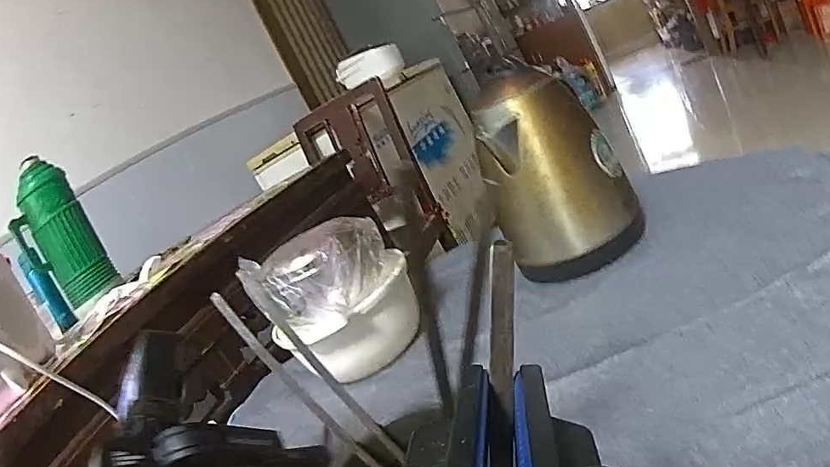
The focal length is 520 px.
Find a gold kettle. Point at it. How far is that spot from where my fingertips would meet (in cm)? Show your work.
Where the fingertips would meet: pixel (497, 386), depth ≈ 12.9 cm
Gold kettle: pixel (554, 168), depth ≈ 52.8 cm
Ahead = object depth - fingertip depth = 52.8 - 12.9 = 39.9 cm
Right of the fingertips ≈ 6.1 cm
Down from the fingertips ≈ -11.2 cm
Total distance = sqrt(ahead^2 + right^2 + down^2) = sqrt(39.9^2 + 6.1^2 + (-11.2)^2) = 41.9 cm
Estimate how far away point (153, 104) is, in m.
1.76
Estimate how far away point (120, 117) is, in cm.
159.9
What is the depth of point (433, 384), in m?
0.50
